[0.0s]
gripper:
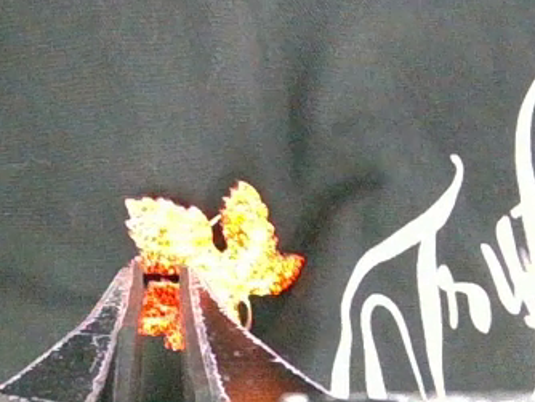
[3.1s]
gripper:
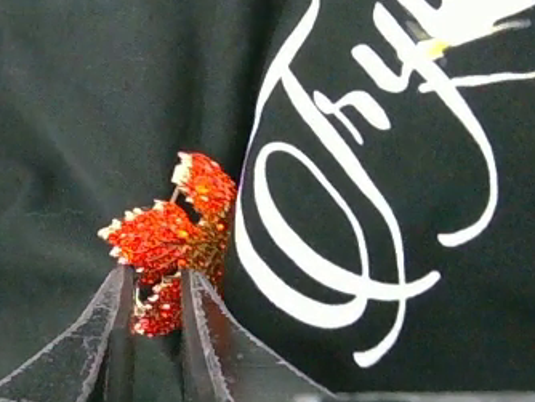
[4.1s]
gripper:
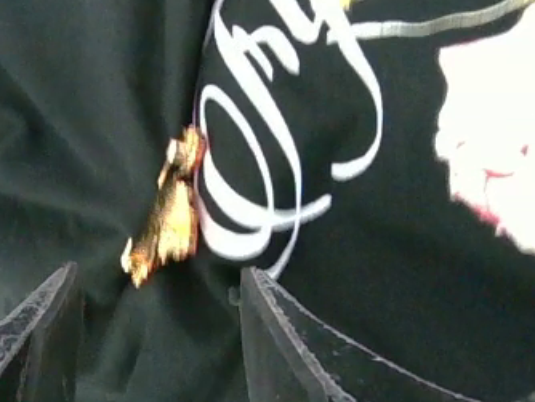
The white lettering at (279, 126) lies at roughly 159 millimeters from the camera.
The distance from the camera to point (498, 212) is 135 millimeters.
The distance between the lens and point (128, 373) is 186 millimeters.
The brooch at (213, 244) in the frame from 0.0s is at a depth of 154 millimeters.
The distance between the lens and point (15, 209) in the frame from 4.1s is 216 millimeters.
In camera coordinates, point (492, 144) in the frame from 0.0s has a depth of 166 millimeters.
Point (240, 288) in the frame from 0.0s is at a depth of 155 millimeters.
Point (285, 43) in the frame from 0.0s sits 157 millimeters from the camera.
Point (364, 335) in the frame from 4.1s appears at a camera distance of 148 millimeters.
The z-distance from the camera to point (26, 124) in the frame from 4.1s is 200 millimeters.
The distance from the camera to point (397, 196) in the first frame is 162 millimeters.
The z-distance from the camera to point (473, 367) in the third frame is 136 millimeters.
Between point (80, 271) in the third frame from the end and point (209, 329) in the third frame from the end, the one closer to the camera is point (209, 329) in the third frame from the end.
